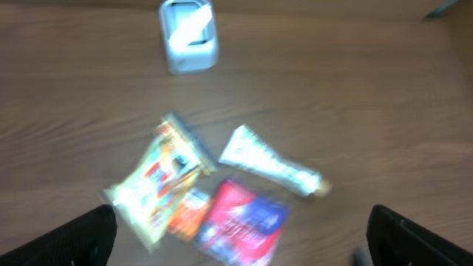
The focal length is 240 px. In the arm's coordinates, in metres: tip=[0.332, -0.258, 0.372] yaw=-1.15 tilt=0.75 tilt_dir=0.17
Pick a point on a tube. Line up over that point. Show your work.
Tube: at (247, 154)
Where the gripper would land: (191, 202)
Error right in the image: about 0.107 m
Error up in the image: about 0.094 m
Image right, in the arm's axes = (cos(yaw), sin(yaw)) = (cos(-1.15), sin(-1.15)) = (0.408, -0.913)
Image up, in the arm's axes = (-sin(yaw), cos(yaw)) = (0.913, 0.408)
Move = error right * image right + error up * image up = 0.107 * (0.408, -0.913) + 0.094 * (0.913, 0.408) = (0.129, -0.059) m
New position = tip + move = (0.332, -0.258) + (0.129, -0.059) = (0.461, -0.317) m
Distance to move = sqrt(0.129^2 + (-0.059)^2) = 0.142 m
Lined up to begin with (within 0.02 m)? 0.142 >= 0.02, so no
